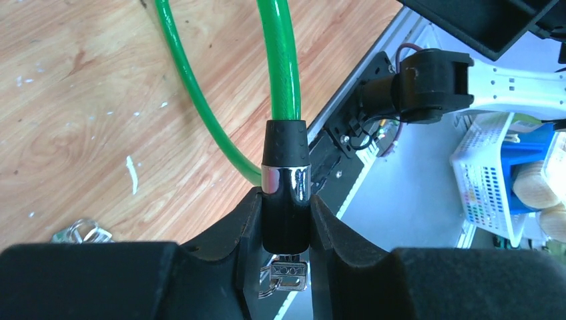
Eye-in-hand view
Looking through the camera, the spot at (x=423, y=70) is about 34.3 cm away.
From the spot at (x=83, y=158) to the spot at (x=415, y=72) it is 35.8 cm.
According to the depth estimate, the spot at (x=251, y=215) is 10.5 cm from the camera.
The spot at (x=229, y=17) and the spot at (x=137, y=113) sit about 14.8 cm from each other.
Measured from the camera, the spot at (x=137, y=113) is 25.8 cm away.
